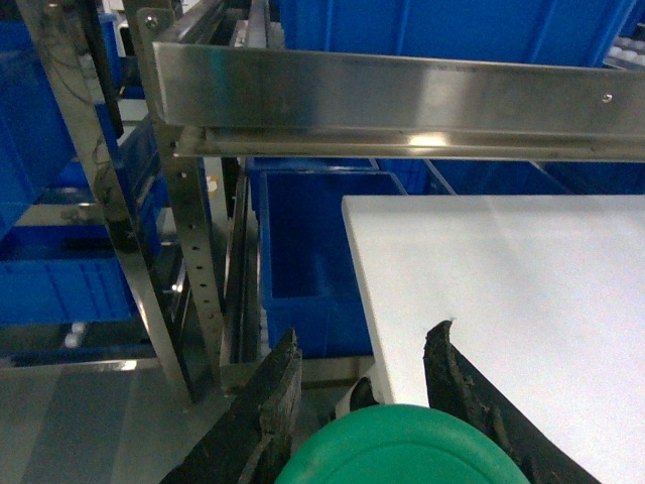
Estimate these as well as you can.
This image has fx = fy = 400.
The distance from the camera to point (520, 303) exceeds that to point (494, 429) by 35.4 centimetres.
The distance from the camera to the green button @ (403, 448) is 6.5 centimetres.
The estimated depth of the white board @ (504, 304) from the camera is 41.4 centimetres.
The photo places point (372, 126) at a depth of 37.9 centimetres.
Relative to the camera, point (483, 361) sits at a depth of 36.2 centimetres.
Taking depth into account, the green button @ (403, 448) and point (585, 360) are 39.5 centimetres apart.
distance from the white board @ (504, 304) to point (184, 465) is roughly 40.8 centimetres
